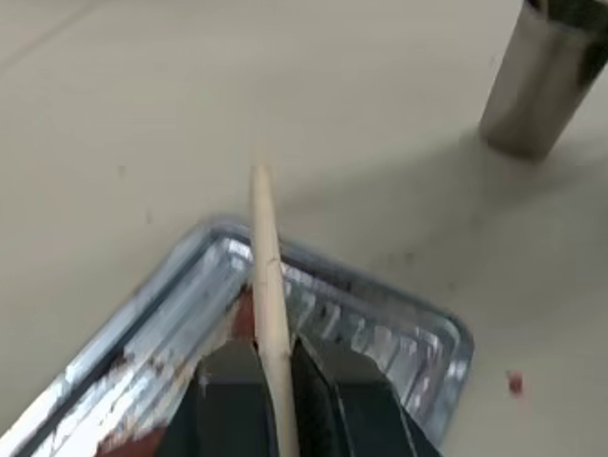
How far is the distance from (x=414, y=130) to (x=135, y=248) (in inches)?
7.55

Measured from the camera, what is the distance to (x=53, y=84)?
41.0 centimetres

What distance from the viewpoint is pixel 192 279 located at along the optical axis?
0.310m

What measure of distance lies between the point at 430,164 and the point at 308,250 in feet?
0.387

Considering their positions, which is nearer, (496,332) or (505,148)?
(496,332)

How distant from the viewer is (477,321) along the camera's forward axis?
0.318 metres

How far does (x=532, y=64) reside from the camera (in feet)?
1.378

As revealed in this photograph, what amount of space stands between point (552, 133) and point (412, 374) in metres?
0.216

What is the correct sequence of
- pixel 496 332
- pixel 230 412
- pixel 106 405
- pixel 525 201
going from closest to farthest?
pixel 230 412 → pixel 106 405 → pixel 496 332 → pixel 525 201

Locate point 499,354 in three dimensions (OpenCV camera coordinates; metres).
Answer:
(0.081, 0.053, 0.305)

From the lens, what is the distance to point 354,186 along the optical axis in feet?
1.252

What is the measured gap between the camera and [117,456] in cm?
23.0

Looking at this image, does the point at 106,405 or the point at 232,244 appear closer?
the point at 106,405

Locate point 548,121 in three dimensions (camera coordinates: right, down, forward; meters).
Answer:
(0.138, -0.060, 0.436)

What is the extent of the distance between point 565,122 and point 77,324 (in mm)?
307

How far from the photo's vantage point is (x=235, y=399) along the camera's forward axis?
7.4cm

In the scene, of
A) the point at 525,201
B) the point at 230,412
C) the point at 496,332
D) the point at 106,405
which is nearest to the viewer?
the point at 230,412

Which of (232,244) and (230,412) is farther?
(232,244)

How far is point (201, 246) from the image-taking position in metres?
0.325

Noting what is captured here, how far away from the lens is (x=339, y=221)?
13.97 inches

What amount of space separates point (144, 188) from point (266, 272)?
248 millimetres

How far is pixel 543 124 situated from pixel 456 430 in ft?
0.743

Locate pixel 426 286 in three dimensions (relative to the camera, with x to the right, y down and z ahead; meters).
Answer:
(0.054, 0.026, 0.328)
